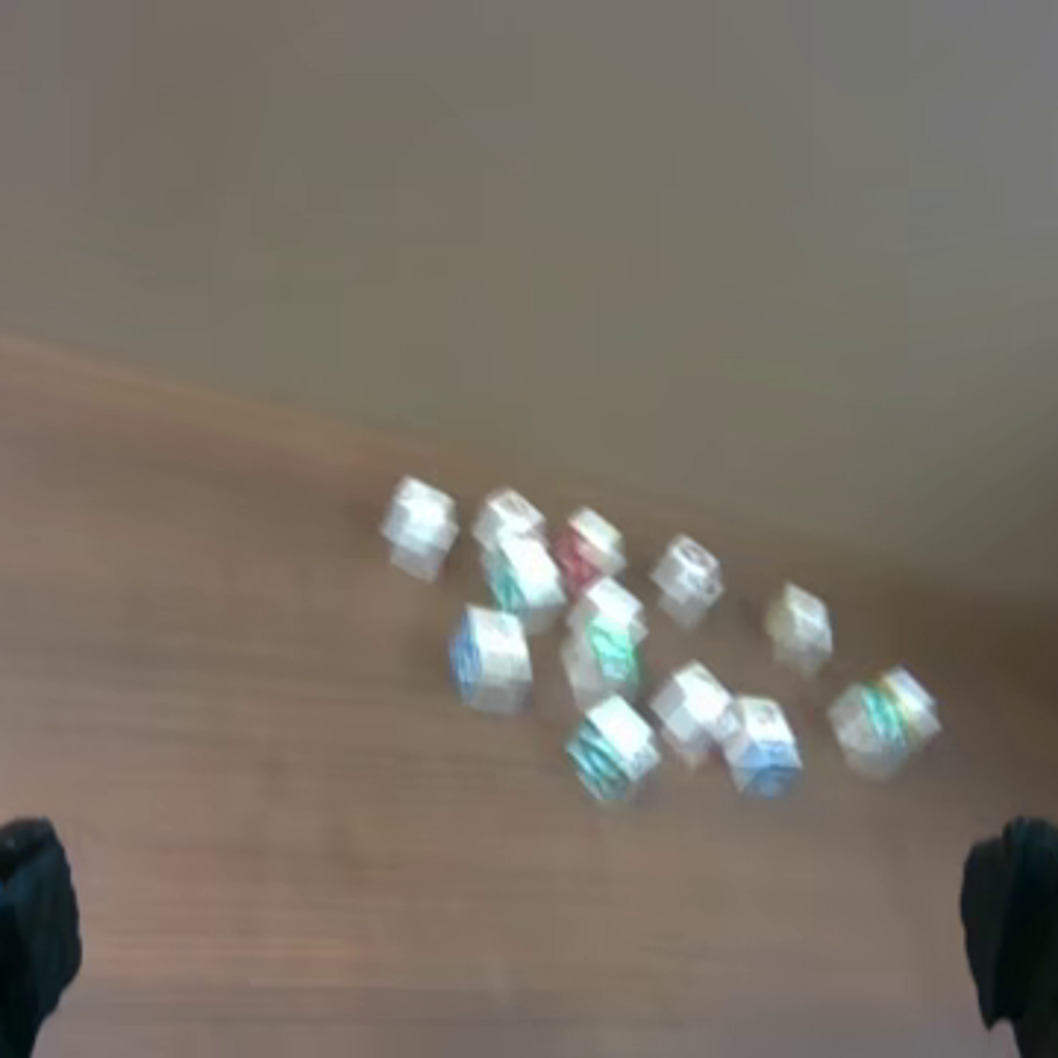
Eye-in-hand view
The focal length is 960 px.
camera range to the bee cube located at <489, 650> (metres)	0.508
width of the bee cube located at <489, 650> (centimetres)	4.2
